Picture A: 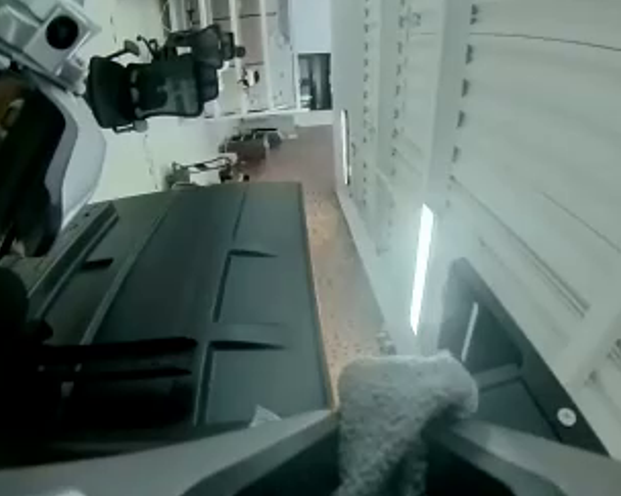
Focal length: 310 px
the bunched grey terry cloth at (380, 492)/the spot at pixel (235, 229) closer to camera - The bunched grey terry cloth at (380, 492)
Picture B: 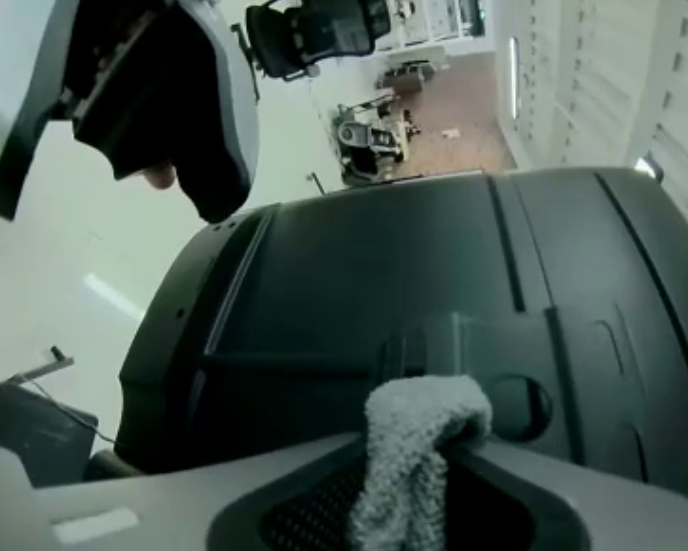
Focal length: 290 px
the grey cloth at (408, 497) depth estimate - 8.2 centimetres
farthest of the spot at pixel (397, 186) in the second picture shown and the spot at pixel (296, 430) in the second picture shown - The spot at pixel (397, 186) in the second picture shown
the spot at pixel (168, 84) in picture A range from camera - 238.0 centimetres
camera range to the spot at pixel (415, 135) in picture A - 292.7 centimetres
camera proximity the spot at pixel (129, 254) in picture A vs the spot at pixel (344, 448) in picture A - The spot at pixel (344, 448) in picture A
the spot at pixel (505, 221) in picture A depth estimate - 163.4 centimetres
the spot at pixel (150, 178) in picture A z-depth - 362.0 centimetres
